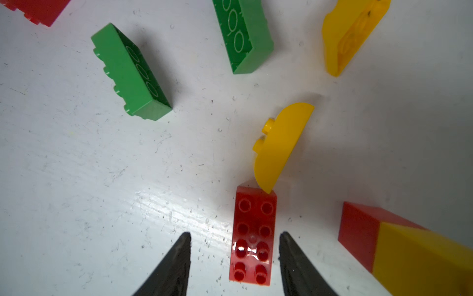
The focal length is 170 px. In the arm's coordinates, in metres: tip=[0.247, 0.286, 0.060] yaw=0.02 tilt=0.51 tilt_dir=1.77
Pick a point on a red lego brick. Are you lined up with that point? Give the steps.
Red lego brick: at (255, 204)
Going straight down, the gripper lands at: (239, 224)
Error right in the picture ≈ 0.011 m
Error up in the picture ≈ 0.014 m
Picture right, in the arm's axes = (cos(yaw), sin(yaw)) = (cos(0.02), sin(0.02)) = (1.000, 0.020)
Picture up, in the arm's axes = (-sin(yaw), cos(yaw)) = (-0.020, 1.000)
Move = error right × picture right + error up × picture up = 0.011 × (1.000, 0.020) + 0.014 × (-0.020, 1.000) = (0.011, 0.014) m
Target = tip + move = (0.247, 0.286) + (0.011, 0.014) = (0.258, 0.300) m
Distance to move = √(0.011² + 0.014²) = 0.018 m
Lined up (within 0.02 m)? 0.018 < 0.02, so yes
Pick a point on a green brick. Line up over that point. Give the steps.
Green brick: at (240, 15)
Going straight down, the gripper lands at: (239, 224)
Error right in the picture ≈ 0.001 m
Error up in the picture ≈ 0.138 m
Picture right, in the arm's axes = (cos(yaw), sin(yaw)) = (cos(0.02), sin(0.02)) = (1.000, 0.020)
Picture up, in the arm's axes = (-sin(yaw), cos(yaw)) = (-0.020, 1.000)
Move = error right × picture right + error up × picture up = 0.001 × (1.000, 0.020) + 0.138 × (-0.020, 1.000) = (-0.002, 0.138) m
Target = tip + move = (0.247, 0.286) + (-0.002, 0.138) = (0.245, 0.424) m
Distance to move = √((-0.002)² + 0.138²) = 0.138 m
Lined up before the move (within 0.02 m)? 0.138 ≥ 0.02, so no
